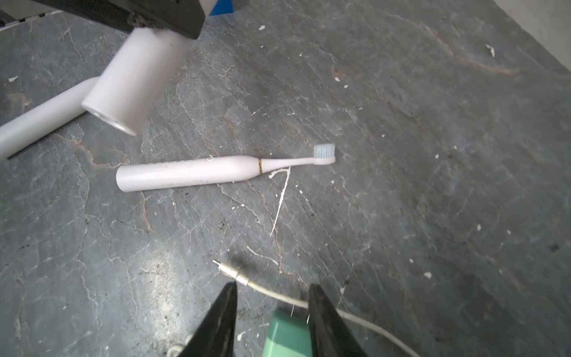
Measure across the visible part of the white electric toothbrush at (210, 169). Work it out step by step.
True span ~ 20.6 cm
Endpoints: (116, 180), (334, 156)
Apparent span = sqrt((334 - 116)**2 + (180 - 156)**2) = 219 px
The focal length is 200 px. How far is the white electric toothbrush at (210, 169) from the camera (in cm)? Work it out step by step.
Depth = focal length * true span / apparent span = 200 * 20.6 / 219 = 18.8 cm
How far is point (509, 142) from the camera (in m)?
0.217
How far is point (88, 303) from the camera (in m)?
0.173
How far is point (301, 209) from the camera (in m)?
0.197
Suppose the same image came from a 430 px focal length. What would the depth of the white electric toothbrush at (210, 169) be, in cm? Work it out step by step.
Depth = focal length * true span / apparent span = 430 * 20.6 / 219 = 40.4 cm
